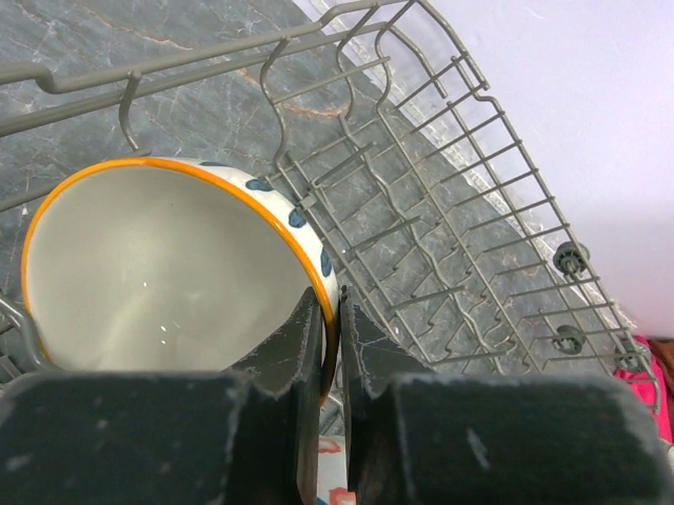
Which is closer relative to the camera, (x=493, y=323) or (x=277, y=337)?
(x=277, y=337)

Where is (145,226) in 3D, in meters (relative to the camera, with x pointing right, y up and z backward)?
(-0.073, 0.010, -0.156)

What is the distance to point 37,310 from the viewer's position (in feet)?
0.468

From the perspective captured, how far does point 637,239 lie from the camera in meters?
0.485

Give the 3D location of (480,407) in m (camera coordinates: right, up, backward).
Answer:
(0.011, -0.012, -0.032)

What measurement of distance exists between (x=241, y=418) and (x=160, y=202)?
0.134 meters

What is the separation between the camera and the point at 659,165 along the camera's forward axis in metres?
0.401

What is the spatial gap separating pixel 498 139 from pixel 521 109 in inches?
1.50

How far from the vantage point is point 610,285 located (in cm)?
56.8

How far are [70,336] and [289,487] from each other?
137 mm

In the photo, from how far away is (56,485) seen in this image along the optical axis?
0.029m

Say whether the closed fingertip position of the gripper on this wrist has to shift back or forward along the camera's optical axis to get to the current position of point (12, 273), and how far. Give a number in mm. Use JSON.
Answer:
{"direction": "forward", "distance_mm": 45}

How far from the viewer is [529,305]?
48.1cm

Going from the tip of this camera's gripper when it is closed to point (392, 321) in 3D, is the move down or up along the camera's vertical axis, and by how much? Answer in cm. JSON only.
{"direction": "down", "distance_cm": 3.9}

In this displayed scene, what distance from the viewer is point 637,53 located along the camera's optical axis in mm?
332

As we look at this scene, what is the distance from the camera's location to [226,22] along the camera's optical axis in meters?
0.321

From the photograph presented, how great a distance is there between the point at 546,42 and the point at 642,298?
41.6cm

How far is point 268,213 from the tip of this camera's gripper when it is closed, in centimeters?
4.5

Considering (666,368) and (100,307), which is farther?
(666,368)

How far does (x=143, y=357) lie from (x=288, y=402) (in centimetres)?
14.7

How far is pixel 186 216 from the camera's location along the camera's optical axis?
0.155m

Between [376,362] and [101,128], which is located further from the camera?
[101,128]

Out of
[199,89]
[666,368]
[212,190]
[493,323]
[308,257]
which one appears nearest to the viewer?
[308,257]

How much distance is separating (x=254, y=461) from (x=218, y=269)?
0.142 metres

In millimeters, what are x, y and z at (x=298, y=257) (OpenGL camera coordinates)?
(-11, -1, -122)

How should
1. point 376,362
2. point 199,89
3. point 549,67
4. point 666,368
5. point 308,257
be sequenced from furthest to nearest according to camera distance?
point 666,368 → point 549,67 → point 199,89 → point 308,257 → point 376,362

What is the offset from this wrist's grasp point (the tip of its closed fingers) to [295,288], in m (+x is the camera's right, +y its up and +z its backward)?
(-0.014, 0.004, -0.005)
